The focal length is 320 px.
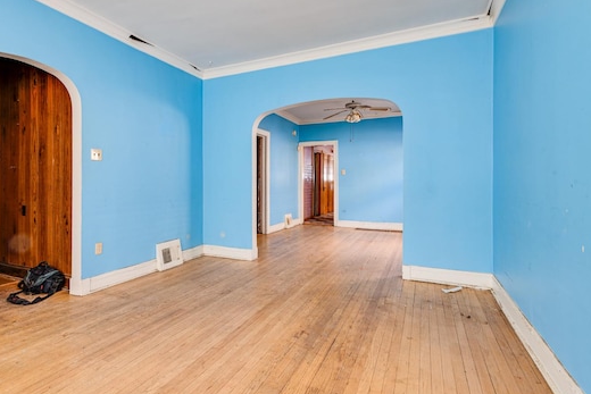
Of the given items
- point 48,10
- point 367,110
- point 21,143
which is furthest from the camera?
point 367,110

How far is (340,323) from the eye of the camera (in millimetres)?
2728

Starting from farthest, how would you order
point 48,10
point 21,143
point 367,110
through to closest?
point 367,110, point 21,143, point 48,10

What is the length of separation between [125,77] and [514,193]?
4128 millimetres

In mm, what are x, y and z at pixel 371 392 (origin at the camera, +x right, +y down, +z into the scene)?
(408, 1078, 1844)

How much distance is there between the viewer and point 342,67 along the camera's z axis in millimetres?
4139

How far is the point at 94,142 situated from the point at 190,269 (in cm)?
198

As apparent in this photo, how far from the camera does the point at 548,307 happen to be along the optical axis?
2077 mm

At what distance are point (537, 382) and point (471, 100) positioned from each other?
276cm

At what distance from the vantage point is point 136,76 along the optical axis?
3.69 m

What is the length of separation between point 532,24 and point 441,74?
1437 millimetres

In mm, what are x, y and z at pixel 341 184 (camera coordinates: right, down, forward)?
(1176, -343, 8507)

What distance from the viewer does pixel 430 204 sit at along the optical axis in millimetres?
3873

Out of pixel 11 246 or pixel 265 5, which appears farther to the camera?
pixel 11 246

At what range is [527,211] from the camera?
2484mm

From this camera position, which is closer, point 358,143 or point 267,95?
point 267,95

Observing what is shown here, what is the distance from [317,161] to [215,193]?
6.02 m

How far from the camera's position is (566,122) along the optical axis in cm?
184

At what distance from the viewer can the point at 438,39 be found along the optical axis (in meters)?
3.74

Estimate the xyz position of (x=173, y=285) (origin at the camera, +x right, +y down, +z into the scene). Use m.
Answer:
(-1.39, 1.00, 3.52)

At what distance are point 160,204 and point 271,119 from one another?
149 inches

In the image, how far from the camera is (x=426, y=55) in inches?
149
